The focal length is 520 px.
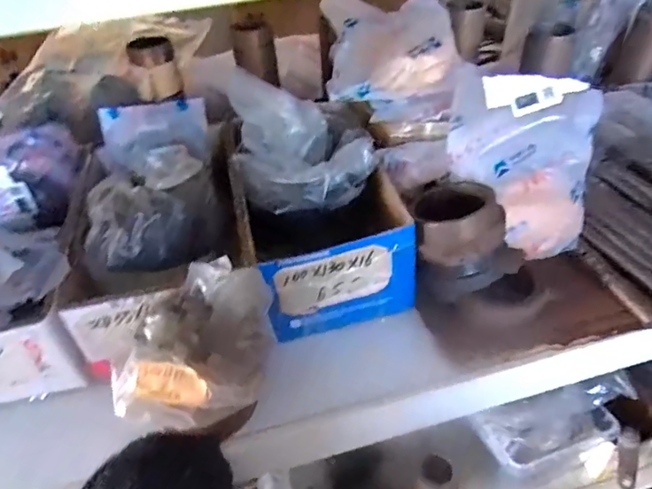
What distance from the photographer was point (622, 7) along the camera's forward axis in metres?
0.687

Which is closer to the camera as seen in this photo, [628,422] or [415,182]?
[415,182]

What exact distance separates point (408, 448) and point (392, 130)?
0.413 meters

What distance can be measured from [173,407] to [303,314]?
0.470 ft

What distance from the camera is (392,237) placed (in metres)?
0.418

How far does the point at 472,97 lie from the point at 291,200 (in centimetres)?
18.7

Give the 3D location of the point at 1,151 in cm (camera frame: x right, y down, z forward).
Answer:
(-32.2, -9.2, 51.3)

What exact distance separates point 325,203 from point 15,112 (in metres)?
0.434

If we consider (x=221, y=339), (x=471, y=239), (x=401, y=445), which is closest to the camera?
(x=221, y=339)

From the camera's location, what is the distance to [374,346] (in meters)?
0.483

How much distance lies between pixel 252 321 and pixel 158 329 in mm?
66

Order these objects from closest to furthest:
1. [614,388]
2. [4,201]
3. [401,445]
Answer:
[4,201], [614,388], [401,445]

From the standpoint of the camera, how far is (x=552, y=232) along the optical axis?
50.5cm

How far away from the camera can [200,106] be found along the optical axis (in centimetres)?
58.2

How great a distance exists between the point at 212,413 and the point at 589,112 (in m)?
0.396

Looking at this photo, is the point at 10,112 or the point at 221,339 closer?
the point at 221,339

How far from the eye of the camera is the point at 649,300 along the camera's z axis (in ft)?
1.512

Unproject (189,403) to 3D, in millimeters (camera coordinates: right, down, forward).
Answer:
(-87, 102, 330)

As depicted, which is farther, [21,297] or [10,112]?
[10,112]

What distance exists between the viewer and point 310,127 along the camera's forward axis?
19.52 inches

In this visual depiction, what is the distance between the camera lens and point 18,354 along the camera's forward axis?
1.310 feet

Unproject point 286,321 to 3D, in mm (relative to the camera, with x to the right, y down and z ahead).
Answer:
(-34, 67, 450)

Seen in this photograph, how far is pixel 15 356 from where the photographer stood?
399mm
